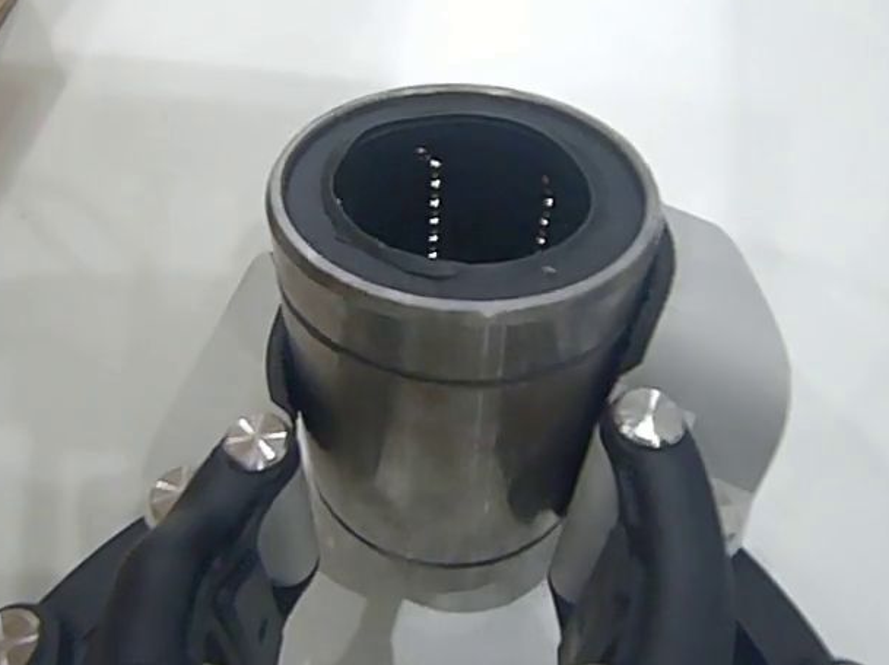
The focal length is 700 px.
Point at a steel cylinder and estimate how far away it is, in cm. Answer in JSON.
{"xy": [454, 279], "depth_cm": 8.0}
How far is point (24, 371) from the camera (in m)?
0.171
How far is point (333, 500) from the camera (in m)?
0.103
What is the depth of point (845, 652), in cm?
12.3
